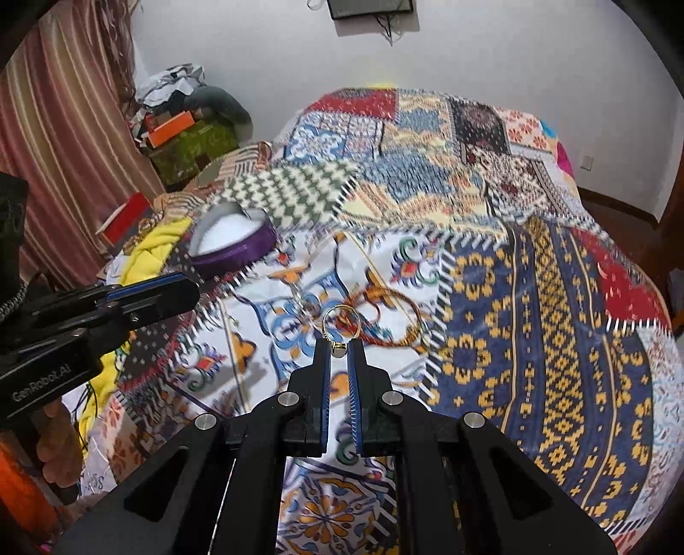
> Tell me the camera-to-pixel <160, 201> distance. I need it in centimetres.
approximately 83.6 centimetres
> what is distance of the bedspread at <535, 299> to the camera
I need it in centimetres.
approximately 16.6 centimetres
